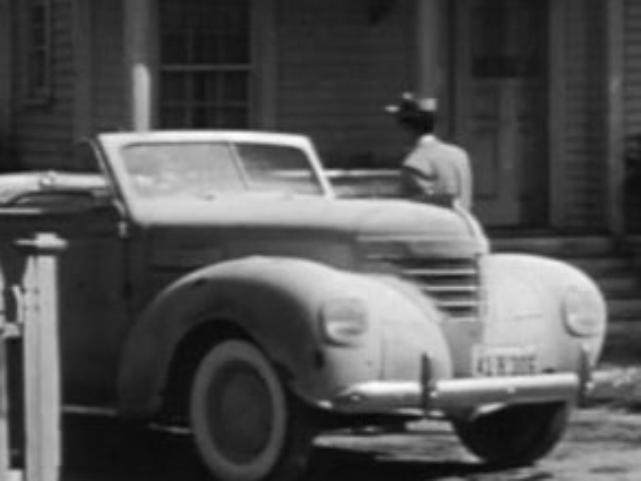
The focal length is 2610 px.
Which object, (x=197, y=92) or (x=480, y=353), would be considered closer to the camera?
(x=480, y=353)

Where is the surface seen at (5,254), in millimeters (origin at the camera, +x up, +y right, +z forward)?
(-80, -1764, 14618)

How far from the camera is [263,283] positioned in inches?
482

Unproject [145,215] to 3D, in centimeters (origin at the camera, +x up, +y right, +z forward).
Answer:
(13, -91, 1352)

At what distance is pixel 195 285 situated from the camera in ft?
41.5

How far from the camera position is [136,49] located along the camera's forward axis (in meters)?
21.1

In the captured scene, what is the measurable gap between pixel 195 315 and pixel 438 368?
4.10 ft

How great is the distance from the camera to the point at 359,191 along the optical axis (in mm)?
17270

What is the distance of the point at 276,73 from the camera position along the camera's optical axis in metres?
23.5

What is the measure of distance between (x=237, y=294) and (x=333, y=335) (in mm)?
657

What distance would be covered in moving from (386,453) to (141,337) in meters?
1.88

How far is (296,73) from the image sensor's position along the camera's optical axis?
23.6 m

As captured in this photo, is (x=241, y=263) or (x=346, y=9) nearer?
(x=241, y=263)

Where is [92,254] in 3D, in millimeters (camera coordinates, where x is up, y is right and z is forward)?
(-75, -1192, 13684)

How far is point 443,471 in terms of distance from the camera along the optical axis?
13488 millimetres

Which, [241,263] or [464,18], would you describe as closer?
[241,263]

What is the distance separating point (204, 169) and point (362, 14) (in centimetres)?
970

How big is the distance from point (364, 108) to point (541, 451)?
35.5ft

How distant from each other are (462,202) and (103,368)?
3091 mm

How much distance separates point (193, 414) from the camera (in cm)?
1270

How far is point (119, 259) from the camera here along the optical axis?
1351cm
